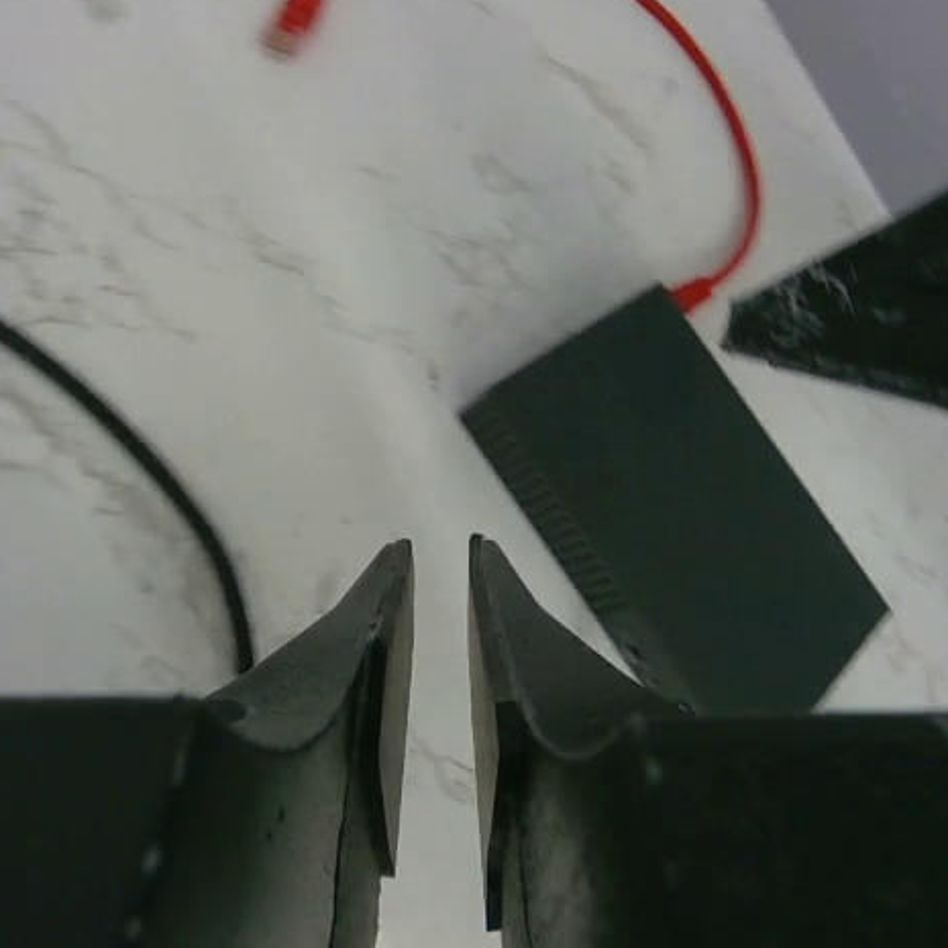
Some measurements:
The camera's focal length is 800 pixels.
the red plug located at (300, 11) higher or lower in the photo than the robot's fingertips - higher
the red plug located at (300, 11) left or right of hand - left
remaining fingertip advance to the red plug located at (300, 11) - 24.5 cm
